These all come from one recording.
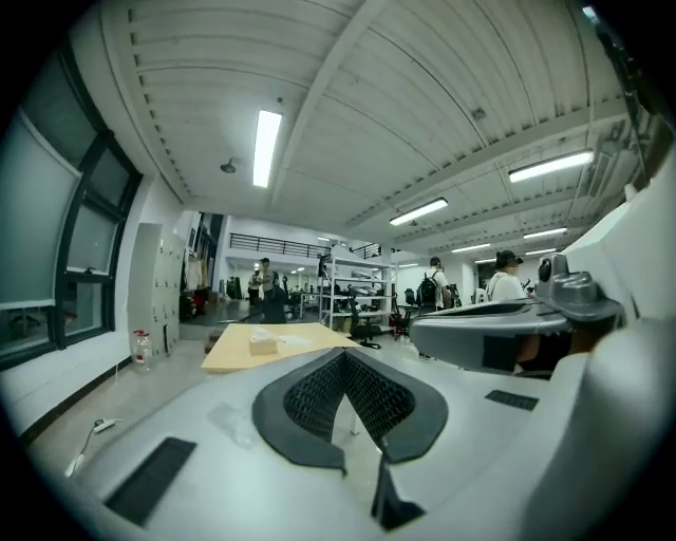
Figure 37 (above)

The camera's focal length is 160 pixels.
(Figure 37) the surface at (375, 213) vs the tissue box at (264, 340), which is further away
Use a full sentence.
Seen from the camera, of the surface at (375, 213) and the tissue box at (264, 340) the further one is the surface at (375, 213).
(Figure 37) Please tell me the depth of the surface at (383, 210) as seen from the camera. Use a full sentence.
The depth of the surface at (383, 210) is 2.87 m.
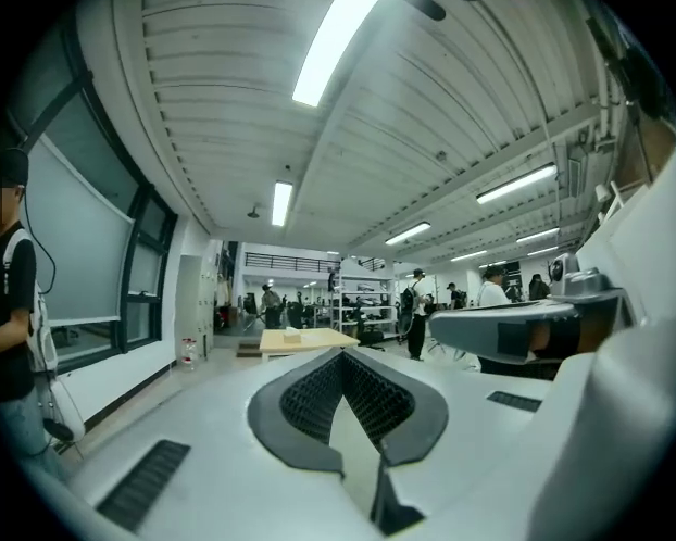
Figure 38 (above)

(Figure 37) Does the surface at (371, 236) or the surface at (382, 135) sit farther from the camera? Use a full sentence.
In terms of distance to the camera, between the surface at (371, 236) and the surface at (382, 135) the larger belongs to the surface at (371, 236).
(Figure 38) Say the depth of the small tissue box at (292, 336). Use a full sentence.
Looking through the camera, the small tissue box at (292, 336) is about 1.54 m away.
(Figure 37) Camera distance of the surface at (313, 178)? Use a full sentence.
The estimated depth of the surface at (313, 178) from the camera is 2.23 m.
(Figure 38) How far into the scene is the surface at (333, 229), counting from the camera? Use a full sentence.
Looking through the camera, the surface at (333, 229) is about 3.75 m away.
